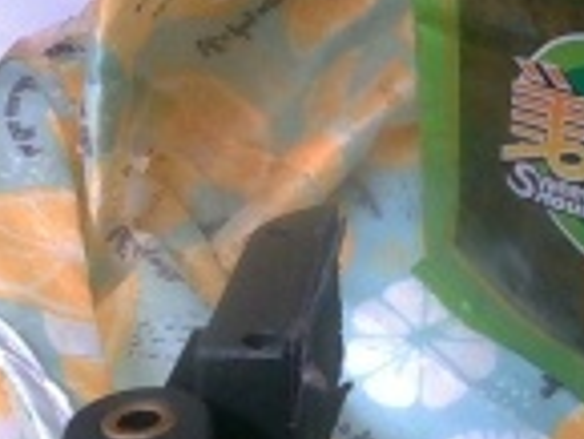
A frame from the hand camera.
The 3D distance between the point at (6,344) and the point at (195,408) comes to nine centimetres.
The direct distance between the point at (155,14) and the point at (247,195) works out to six centimetres.
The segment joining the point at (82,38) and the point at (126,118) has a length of three centimetres.
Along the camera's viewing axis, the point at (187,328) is eighteen centimetres out.
